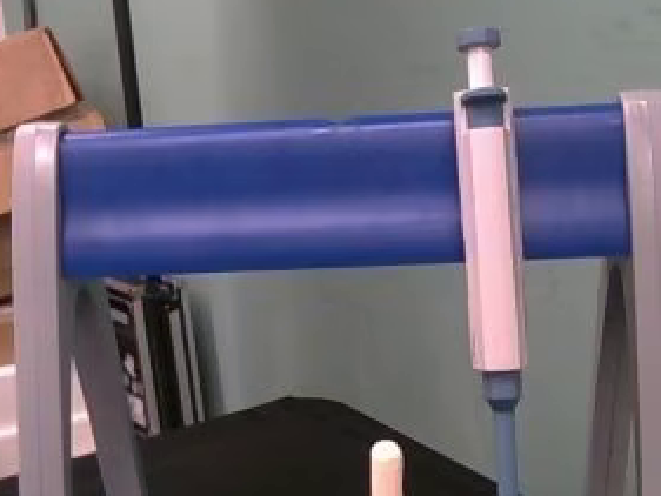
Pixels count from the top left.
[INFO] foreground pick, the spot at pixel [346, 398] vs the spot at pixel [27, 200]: the spot at pixel [27, 200]
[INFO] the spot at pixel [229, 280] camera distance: 160.4 cm
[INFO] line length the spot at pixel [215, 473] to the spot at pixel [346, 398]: 67.3 cm
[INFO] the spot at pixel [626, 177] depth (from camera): 40.9 cm
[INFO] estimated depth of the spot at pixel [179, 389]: 168.0 cm
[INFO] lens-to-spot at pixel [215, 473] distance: 68.1 cm
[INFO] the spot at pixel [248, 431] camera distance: 74.9 cm
